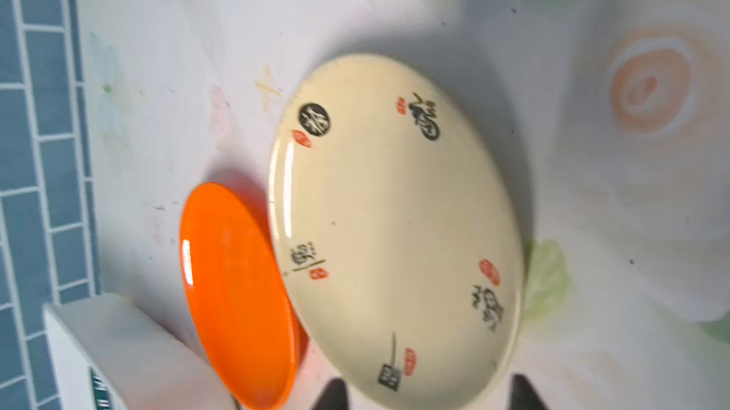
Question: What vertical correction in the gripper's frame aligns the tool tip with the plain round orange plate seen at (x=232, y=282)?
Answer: down 12.4 cm

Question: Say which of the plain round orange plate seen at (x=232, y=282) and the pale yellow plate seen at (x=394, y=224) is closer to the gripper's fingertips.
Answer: pale yellow plate

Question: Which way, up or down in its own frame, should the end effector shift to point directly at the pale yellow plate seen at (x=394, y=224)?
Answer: down

